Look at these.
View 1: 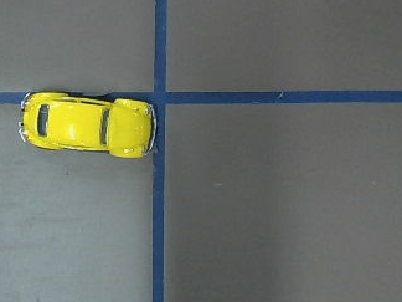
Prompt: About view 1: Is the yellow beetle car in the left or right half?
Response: left

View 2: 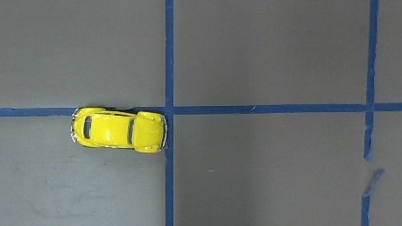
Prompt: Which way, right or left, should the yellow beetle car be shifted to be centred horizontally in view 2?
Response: right

